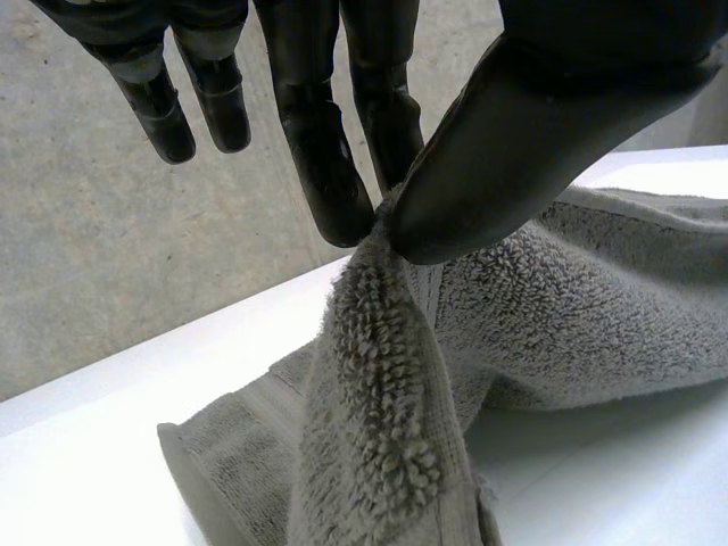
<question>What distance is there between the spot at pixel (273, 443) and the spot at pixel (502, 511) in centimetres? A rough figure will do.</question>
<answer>About 16cm.</answer>
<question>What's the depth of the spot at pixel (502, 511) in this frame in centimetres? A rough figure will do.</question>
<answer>About 21cm.</answer>
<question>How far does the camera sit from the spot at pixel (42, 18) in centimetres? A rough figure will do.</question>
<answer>About 53cm.</answer>
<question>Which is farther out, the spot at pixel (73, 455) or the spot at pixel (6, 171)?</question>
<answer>The spot at pixel (6, 171).</answer>
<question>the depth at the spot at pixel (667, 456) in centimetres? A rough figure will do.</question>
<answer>About 22cm.</answer>
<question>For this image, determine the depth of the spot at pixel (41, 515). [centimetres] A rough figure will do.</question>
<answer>About 31cm.</answer>
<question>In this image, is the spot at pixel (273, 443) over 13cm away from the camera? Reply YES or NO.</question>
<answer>YES.</answer>
